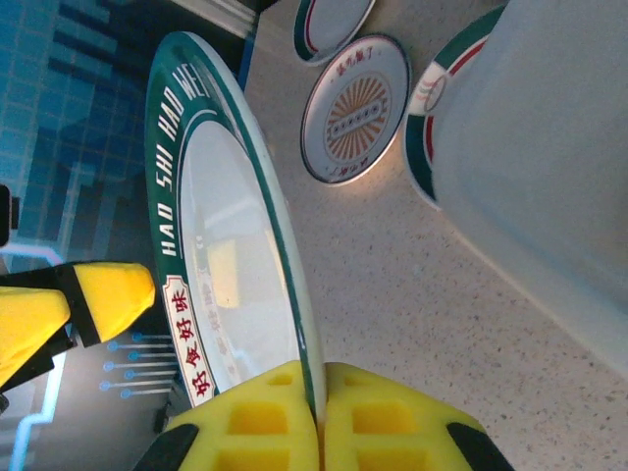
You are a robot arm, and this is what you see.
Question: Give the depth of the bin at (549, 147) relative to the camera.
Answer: 16.7cm

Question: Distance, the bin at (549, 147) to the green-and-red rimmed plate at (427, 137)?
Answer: 20.8cm

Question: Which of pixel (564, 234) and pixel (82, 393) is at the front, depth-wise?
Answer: Pixel (564, 234)

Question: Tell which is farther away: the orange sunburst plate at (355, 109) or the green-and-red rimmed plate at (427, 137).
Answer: The orange sunburst plate

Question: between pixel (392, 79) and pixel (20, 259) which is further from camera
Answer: Pixel (20, 259)

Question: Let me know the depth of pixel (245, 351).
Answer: 16.8cm

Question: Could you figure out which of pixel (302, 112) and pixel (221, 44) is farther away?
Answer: Pixel (221, 44)

